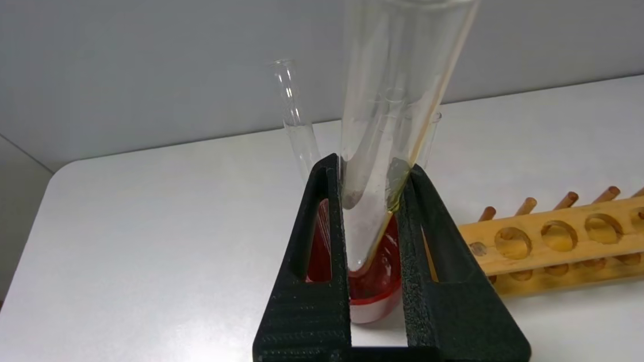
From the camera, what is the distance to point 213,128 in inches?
16.68

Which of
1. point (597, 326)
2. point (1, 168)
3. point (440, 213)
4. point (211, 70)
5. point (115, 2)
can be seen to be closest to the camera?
point (440, 213)

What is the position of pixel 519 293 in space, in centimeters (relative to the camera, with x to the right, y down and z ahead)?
(15.6, 8.9, 28.6)

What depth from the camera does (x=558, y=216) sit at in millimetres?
236

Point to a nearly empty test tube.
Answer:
(395, 91)

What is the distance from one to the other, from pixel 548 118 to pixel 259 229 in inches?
12.70

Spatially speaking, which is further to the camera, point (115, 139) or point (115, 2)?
point (115, 139)

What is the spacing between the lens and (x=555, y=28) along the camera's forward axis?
34.4cm

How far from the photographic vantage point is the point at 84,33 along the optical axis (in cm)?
31.9

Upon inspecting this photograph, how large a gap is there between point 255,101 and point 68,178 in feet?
0.78

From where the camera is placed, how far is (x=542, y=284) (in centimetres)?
28.6

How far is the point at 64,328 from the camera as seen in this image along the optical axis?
337 millimetres

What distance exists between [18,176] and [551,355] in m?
0.61

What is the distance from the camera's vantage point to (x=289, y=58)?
0.35 metres

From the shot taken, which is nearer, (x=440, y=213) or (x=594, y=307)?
(x=440, y=213)

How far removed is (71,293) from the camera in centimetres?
35.4

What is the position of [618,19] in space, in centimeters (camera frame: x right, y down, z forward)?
(28.3, -15.4, 34.1)
